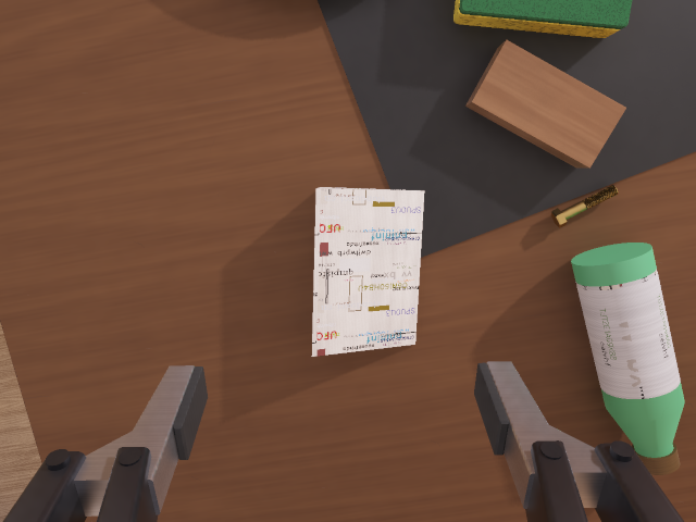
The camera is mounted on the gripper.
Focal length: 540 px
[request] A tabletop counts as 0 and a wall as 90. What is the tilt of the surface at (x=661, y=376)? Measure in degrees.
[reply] 13
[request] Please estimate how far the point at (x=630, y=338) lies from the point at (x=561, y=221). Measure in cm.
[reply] 9.3
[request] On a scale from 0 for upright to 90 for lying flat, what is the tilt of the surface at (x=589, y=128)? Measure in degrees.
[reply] 90
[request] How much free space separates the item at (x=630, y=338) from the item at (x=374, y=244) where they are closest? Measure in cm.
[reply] 10.8
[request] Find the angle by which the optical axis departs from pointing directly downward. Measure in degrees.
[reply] 10
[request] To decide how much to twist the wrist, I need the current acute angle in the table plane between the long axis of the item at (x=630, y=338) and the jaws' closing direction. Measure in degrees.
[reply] 74
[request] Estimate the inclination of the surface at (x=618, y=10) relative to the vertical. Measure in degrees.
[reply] 90
